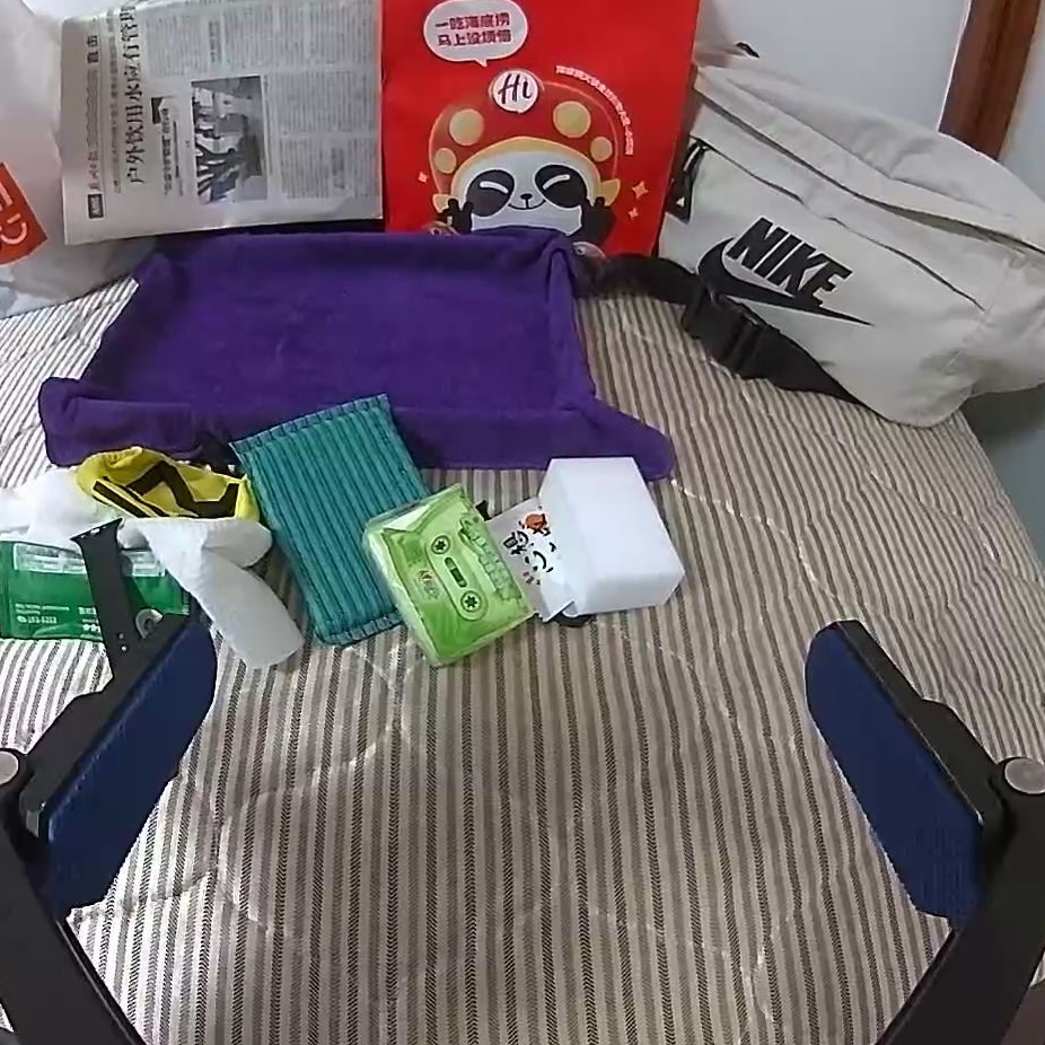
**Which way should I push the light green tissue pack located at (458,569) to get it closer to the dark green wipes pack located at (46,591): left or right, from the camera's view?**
left

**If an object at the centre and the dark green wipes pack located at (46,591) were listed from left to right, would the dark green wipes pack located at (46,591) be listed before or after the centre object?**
before

